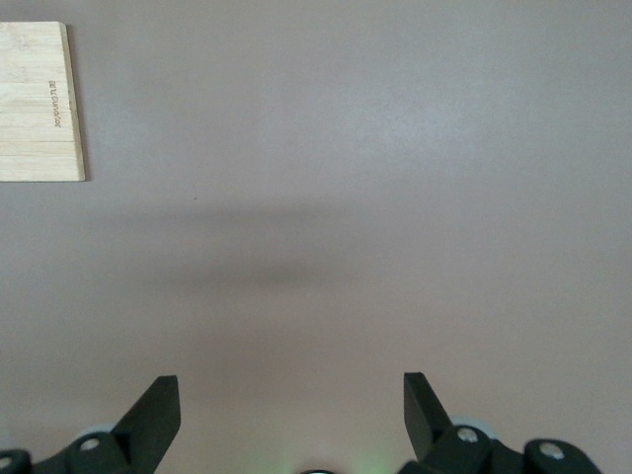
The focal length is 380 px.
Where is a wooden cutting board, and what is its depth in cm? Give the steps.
Pixel: (40, 142)
Opposite edges: (42, 22), (42, 181)
Apparent span = 181 - 22 = 159 px
Actual span ≈ 23.6 cm
Distance from the camera = focal length * actual span / apparent span = 380 * 23.6 / 159 = 56.4 cm
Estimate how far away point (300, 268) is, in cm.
63.3
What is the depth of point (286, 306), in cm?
64.9
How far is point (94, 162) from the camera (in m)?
0.617
